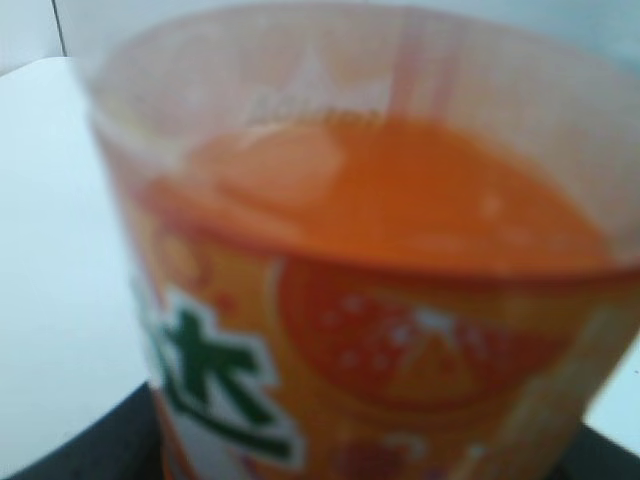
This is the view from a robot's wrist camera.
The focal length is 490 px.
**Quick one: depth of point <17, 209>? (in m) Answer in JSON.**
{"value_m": 0.339}

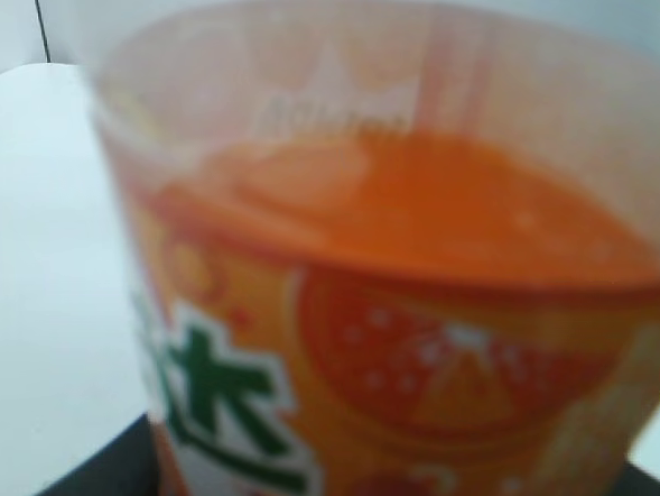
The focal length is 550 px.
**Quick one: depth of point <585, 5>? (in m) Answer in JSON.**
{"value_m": 0.586}

